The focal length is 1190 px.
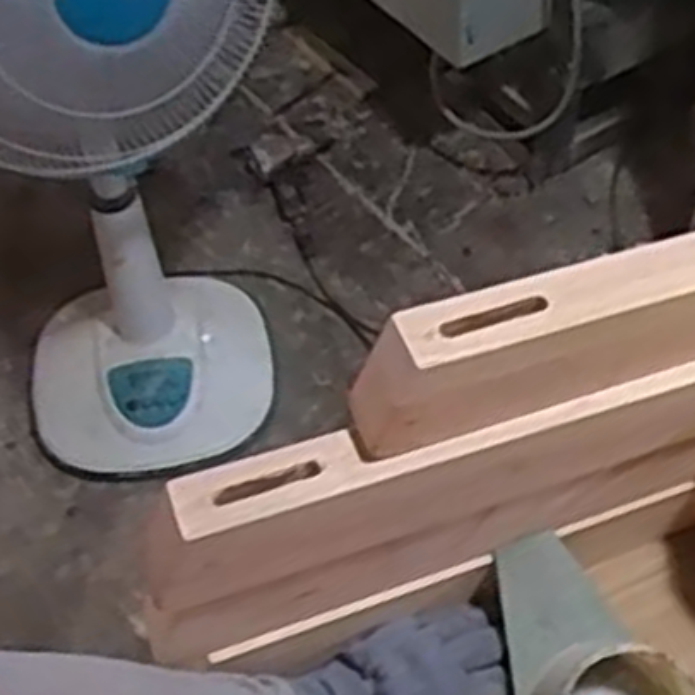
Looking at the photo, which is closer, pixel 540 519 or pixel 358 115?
pixel 540 519

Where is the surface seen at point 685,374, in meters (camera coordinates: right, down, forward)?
(0.160, 0.013, 0.553)

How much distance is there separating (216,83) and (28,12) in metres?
0.211

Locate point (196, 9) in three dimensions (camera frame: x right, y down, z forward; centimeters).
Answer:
(-14.8, -33.3, 119.0)

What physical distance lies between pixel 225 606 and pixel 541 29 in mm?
1454

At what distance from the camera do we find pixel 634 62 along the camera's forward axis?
197.7cm

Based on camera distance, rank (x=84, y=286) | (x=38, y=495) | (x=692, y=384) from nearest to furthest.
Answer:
1. (x=692, y=384)
2. (x=38, y=495)
3. (x=84, y=286)

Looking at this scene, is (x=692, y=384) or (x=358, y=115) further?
(x=358, y=115)

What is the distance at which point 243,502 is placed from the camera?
0.508 m

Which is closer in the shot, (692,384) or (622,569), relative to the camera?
(692,384)

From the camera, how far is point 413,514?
55.2 cm

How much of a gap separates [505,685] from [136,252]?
1.143 metres

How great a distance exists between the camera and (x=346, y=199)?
198.6 centimetres

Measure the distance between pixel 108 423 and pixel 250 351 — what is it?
26.5 centimetres

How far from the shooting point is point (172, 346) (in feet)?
5.924

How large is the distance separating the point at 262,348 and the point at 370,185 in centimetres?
35.8

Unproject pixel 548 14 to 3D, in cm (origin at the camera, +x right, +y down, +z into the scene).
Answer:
(30.9, -51.1, 181.3)

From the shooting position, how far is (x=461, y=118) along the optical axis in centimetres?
208.2

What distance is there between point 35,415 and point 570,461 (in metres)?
1.306

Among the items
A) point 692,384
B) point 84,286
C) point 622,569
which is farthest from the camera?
point 84,286

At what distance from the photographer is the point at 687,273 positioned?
0.508 m

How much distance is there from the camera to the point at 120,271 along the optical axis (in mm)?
1682

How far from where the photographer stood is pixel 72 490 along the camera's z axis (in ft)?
5.550
